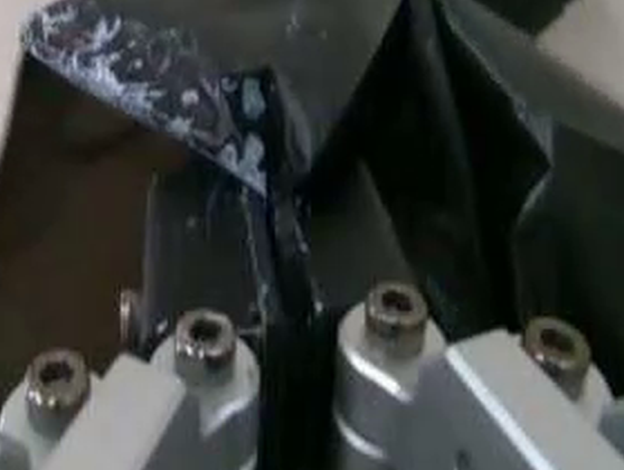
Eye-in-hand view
Which of the spot at (555,412) and the spot at (135,88) is the camera farther from?

the spot at (135,88)

Camera distance of the spot at (200,193) in millimetres?

115 millimeters

How far is the spot at (555,412) to the spot at (186,352) in millimetres?

39 millimeters

How far from the camera would you say the spot at (186,352) is in millimetres?

87 millimeters

